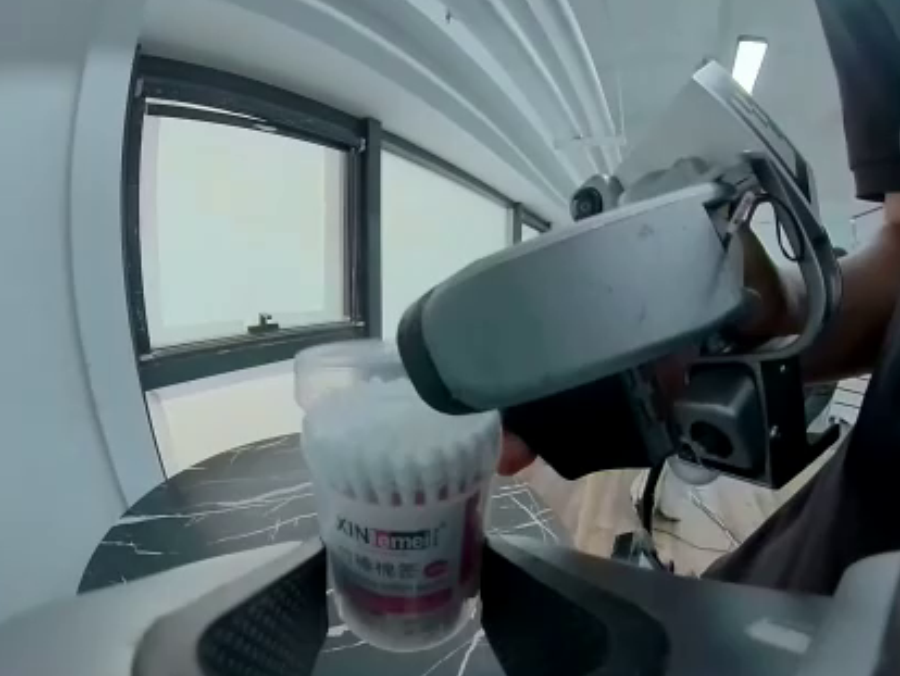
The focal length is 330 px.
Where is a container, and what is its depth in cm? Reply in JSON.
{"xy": [407, 529], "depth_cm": 7.3}
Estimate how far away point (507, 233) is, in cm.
252.8
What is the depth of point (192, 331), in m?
0.917
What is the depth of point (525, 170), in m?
1.866
